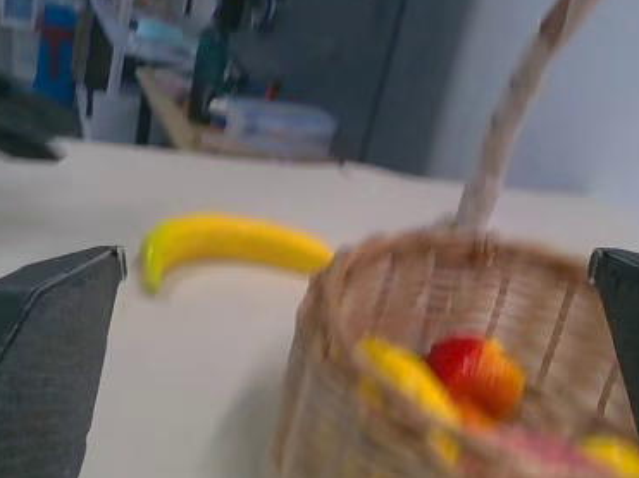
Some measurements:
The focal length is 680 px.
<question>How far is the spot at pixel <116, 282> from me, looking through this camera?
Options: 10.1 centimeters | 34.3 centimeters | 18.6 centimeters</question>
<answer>10.1 centimeters</answer>
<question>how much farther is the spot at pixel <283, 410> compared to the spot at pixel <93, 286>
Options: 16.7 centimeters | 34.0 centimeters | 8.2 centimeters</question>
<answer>16.7 centimeters</answer>
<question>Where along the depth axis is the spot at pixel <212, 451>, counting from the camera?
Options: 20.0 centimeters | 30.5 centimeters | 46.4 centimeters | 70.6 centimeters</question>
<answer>30.5 centimeters</answer>
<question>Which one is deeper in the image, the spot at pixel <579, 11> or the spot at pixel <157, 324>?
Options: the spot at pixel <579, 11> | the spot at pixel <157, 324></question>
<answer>the spot at pixel <157, 324></answer>
